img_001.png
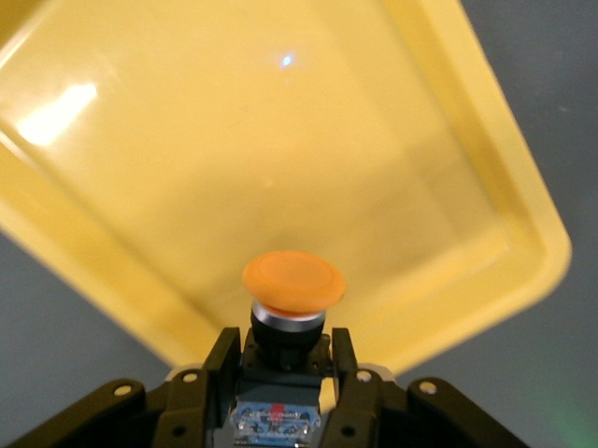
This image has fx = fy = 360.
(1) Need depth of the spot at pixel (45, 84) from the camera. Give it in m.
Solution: 0.198 m
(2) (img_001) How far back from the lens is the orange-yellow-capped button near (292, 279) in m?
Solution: 0.136 m
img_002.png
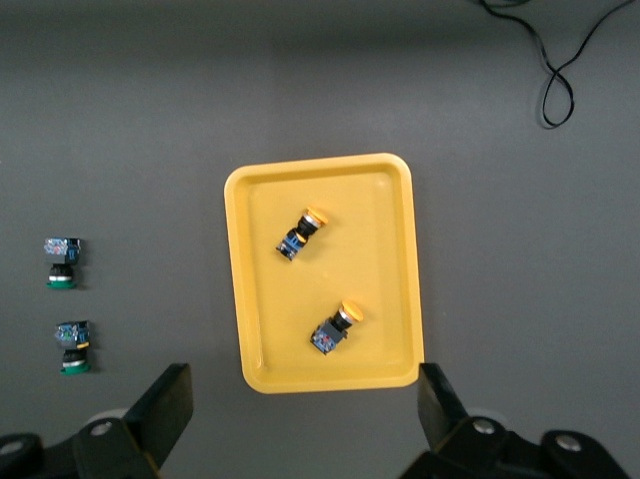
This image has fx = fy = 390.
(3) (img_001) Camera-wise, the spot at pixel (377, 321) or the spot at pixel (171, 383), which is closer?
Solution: The spot at pixel (171, 383)
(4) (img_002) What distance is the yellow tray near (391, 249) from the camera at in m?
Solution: 0.568 m
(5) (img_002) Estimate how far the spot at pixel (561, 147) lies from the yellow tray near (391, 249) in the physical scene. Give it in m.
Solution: 0.279 m
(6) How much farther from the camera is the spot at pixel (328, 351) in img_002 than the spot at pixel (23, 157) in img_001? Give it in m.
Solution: 0.346 m
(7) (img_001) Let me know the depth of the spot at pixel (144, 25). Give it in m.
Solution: 0.187 m
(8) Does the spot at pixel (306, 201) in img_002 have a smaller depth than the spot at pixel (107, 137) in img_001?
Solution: No
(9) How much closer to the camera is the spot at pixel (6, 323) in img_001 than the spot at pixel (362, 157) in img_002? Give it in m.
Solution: 0.265 m
